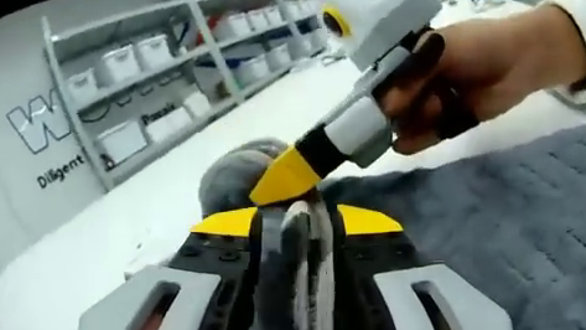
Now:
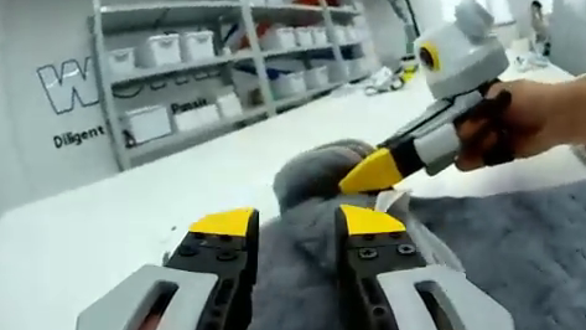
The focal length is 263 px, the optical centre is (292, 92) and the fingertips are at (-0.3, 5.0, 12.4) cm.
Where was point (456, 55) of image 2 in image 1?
[365, 10]
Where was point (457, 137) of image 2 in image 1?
[382, 112]
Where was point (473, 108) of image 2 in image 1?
[397, 70]
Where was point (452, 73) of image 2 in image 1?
[366, 33]
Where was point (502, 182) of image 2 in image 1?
[462, 144]
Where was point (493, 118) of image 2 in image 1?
[431, 77]
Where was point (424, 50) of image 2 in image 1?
[327, 14]
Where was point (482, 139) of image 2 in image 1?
[422, 107]
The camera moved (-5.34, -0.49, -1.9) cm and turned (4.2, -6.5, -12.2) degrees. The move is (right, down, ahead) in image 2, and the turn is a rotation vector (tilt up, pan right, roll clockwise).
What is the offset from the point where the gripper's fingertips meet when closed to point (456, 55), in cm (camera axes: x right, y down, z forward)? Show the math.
Same point in image 1: (365, 10)
Lens distortion: too large to triangulate
Depth: about 18.9 cm
Right of the camera: about 13.8 cm
Down from the camera: about -3.1 cm
Offset = (right, down, depth) - fingertips = (13.8, -3.1, 18.9) - (-0.3, 5.0, 12.4) = (14.1, -8.1, 6.5) cm
If I closed now, would that point be between the fingertips? no
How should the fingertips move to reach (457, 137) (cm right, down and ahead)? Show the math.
Same point in image 1: (382, 112)
Lens distortion: too large to triangulate
Depth: about 17.1 cm
Right of the camera: about 12.7 cm
Down from the camera: about 3.4 cm
Offset = (right, down, depth) - fingertips = (12.7, 3.4, 17.1) - (-0.3, 5.0, 12.4) = (13.0, -1.6, 4.7) cm
If I closed now, would that point be between the fingertips? no
